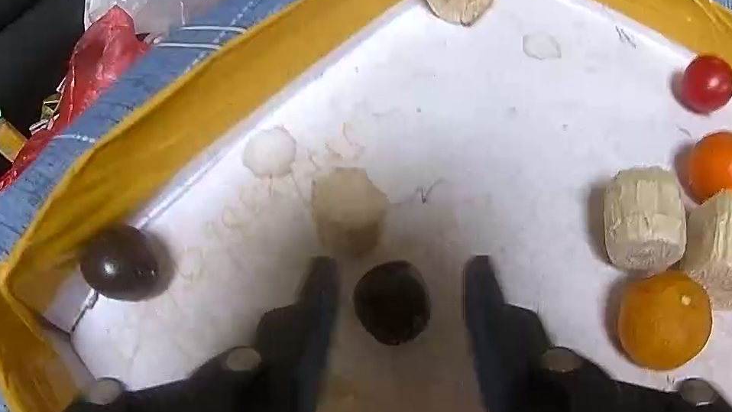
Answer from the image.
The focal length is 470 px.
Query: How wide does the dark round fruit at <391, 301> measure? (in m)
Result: 0.021 metres
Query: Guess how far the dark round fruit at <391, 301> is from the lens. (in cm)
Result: 12.5 centimetres
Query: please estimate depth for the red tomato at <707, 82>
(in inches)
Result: 7.6 inches
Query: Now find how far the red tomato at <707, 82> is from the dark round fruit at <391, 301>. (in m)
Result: 0.184 metres
